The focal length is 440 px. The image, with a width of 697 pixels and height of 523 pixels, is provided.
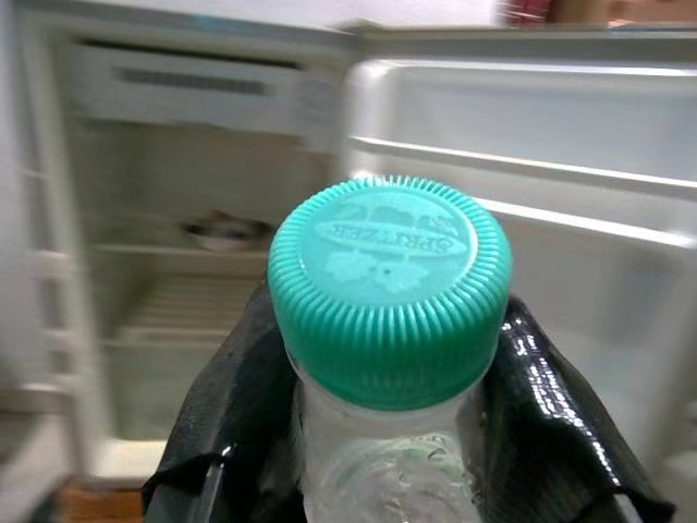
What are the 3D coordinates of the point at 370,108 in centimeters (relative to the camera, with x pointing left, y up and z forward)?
(-2.5, 16.8, 48.8)

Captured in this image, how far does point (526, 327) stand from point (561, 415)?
0.048ft

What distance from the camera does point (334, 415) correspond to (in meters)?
0.07

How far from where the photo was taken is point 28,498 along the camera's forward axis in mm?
968

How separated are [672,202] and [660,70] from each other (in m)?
0.13

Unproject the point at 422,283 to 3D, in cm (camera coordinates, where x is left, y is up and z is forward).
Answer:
(-1.0, -0.3, 5.9)

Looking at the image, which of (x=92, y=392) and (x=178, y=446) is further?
(x=92, y=392)

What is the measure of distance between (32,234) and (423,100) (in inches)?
22.33

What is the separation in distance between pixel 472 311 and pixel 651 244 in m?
0.39

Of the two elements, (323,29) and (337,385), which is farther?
(323,29)

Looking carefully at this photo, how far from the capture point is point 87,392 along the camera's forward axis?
0.75m

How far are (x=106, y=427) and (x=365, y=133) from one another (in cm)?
74.4

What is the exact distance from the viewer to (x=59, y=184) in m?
0.61

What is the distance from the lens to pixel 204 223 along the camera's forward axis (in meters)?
0.81

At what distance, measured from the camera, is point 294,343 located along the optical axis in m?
0.06

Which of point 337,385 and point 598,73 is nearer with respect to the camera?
point 337,385

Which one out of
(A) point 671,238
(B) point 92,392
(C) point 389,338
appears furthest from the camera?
(B) point 92,392

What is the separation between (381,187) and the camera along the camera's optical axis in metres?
0.07

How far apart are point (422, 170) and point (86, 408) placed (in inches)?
27.37

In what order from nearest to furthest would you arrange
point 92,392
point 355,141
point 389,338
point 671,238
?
point 389,338, point 671,238, point 355,141, point 92,392

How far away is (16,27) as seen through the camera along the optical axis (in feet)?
1.77

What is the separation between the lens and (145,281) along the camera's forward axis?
94.6 cm

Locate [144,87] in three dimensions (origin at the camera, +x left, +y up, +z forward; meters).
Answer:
(0.307, 0.257, 0.653)
